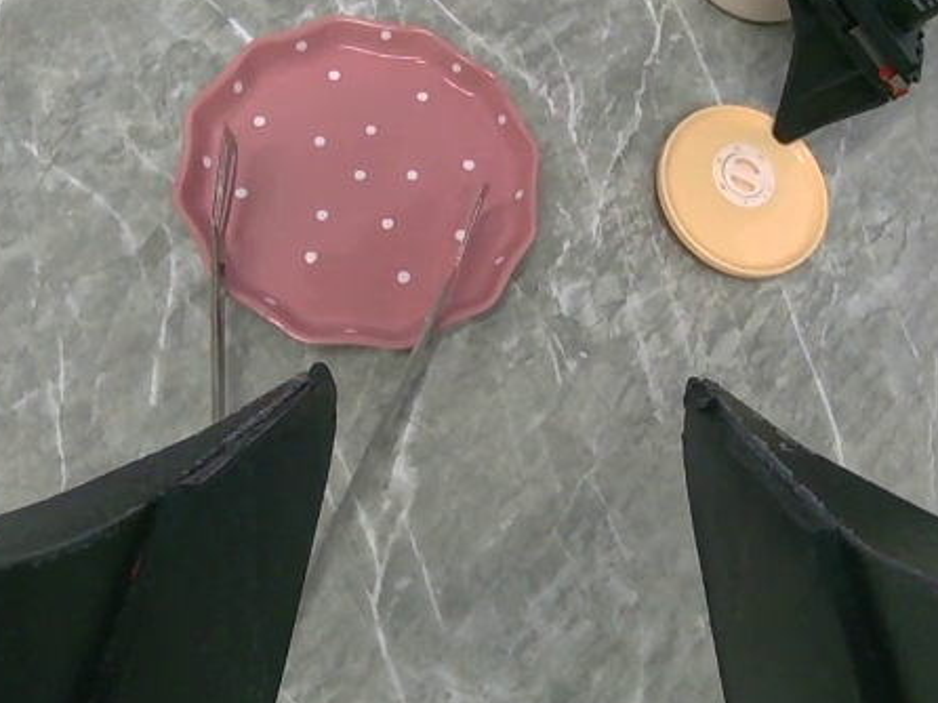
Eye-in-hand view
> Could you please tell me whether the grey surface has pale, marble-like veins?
Yes, it does.
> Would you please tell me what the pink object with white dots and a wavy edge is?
It is a polka-dot plate.
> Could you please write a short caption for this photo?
Pink dotted plate and round yellow lid-like disc on a grey marbled surface
> How far sideways must you move the gripper to be aligned with the plate at (358, 177)? I need it in mm. Leave out the unit. Count left as positive.
+100
